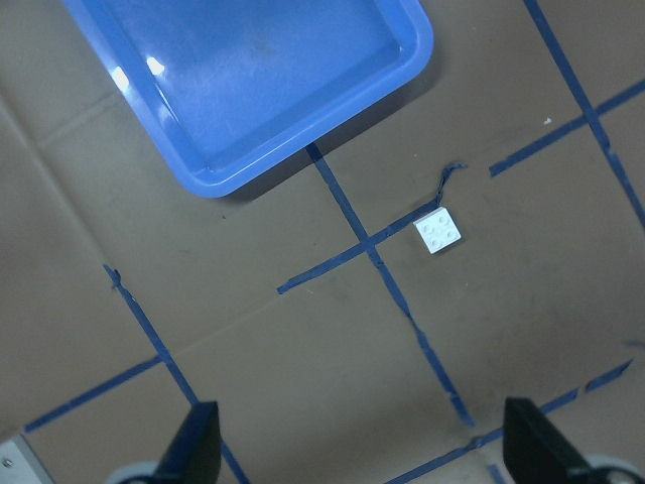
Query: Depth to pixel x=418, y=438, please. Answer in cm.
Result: 48.9
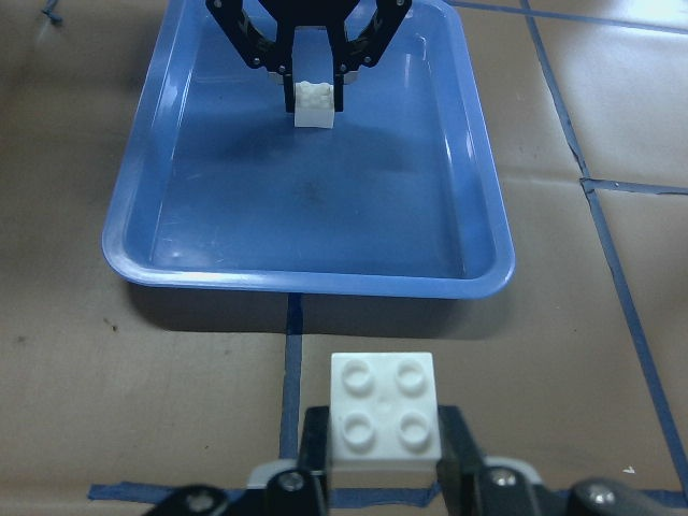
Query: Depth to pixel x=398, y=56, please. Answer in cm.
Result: 48.0
